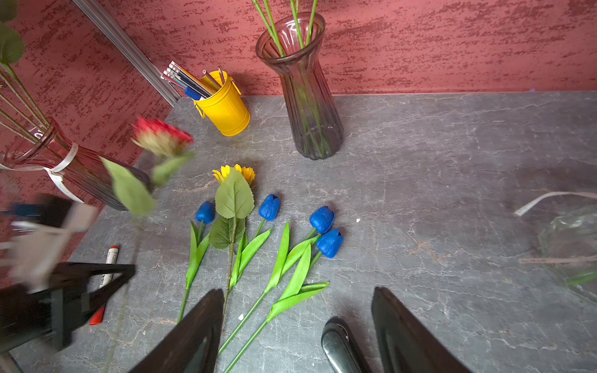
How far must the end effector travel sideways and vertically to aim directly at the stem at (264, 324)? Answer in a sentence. Jog 2 inches to the left and 9 inches down.
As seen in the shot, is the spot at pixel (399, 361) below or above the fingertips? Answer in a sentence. The spot at pixel (399, 361) appears below the fingertips in the shot.
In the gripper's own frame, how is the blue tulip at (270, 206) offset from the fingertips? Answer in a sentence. The fingertips will meet the blue tulip at (270, 206) after a gripper-frame move of 2 inches to the left, 5 inches down and 10 inches forward.
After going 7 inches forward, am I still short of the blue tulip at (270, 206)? yes
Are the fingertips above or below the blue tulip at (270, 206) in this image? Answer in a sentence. The fingertips appear below the blue tulip at (270, 206) in the image.
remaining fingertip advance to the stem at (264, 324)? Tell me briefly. Around 5 inches to go.
